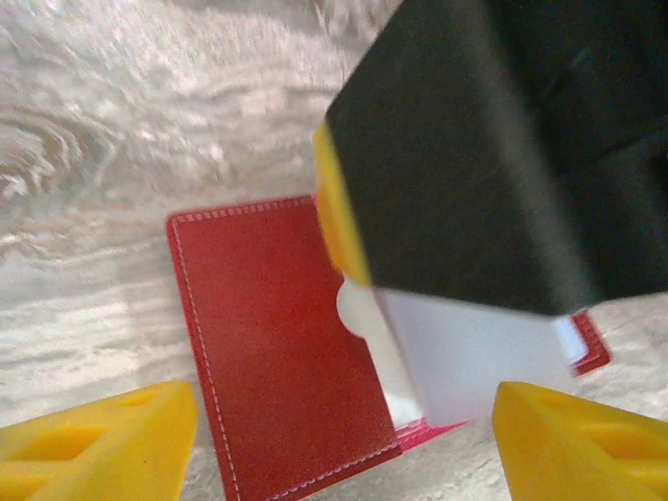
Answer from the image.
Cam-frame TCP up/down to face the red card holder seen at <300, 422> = down
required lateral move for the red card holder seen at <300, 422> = left
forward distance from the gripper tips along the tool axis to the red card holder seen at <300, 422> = 1.1 in
